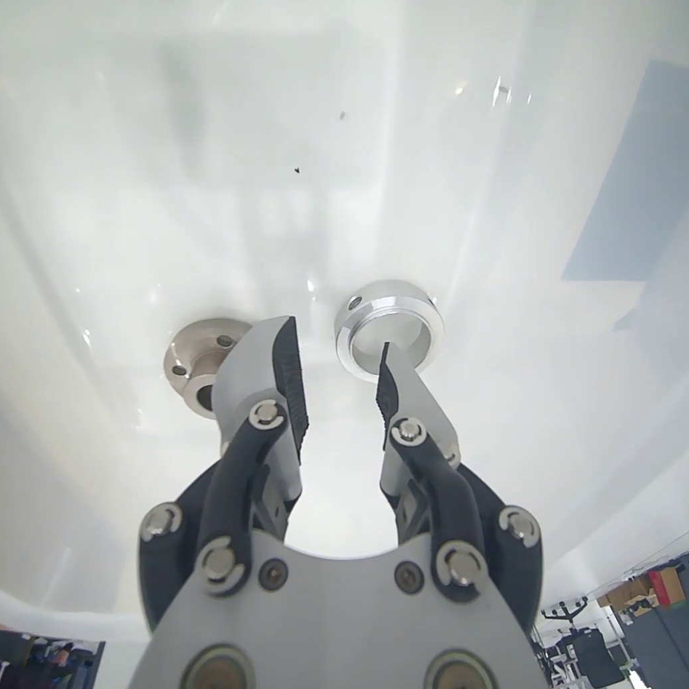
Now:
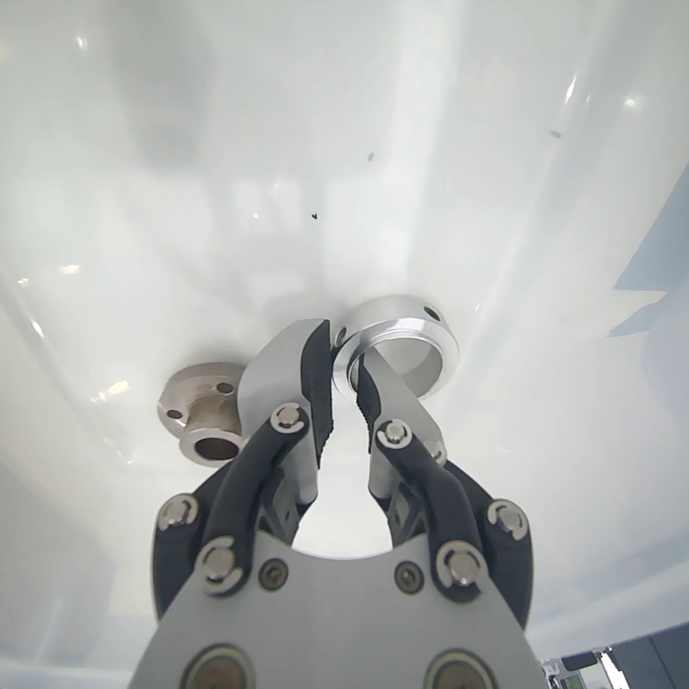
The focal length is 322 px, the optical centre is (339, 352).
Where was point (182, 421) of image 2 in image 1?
[187, 376]
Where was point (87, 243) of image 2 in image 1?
[110, 208]
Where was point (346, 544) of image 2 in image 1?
[343, 524]
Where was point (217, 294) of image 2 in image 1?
[219, 255]
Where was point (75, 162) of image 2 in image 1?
[104, 138]
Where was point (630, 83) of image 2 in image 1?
[559, 63]
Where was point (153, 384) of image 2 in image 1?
[161, 343]
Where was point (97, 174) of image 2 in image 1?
[122, 147]
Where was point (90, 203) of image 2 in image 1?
[114, 172]
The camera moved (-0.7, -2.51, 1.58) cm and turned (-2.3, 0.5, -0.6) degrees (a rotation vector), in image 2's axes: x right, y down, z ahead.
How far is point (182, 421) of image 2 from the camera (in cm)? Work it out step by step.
Match in image 1: (187, 376)
Lens distortion: small
Corrected for the turn = (187, 376) rotated by (2.3, -0.5, 0.6) degrees = (184, 361)
Parallax in y = 361 − 421 = -60 px
Pixels from centre = 361 − 352 = 9 px
Depth = (focal length × move down − pixels from centre × move ahead) ÷ parallax = (322 × (-2.51) − 9 × 1.58) ÷ (-60) = (-808.22 − 14.22) ÷ (-60) = -822.44 ÷ (-60) = 13.7 cm
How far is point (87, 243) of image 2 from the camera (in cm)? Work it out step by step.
Match in image 1: (110, 208)
Lens distortion: too large to triangulate
Depth ≈ 9.7 cm
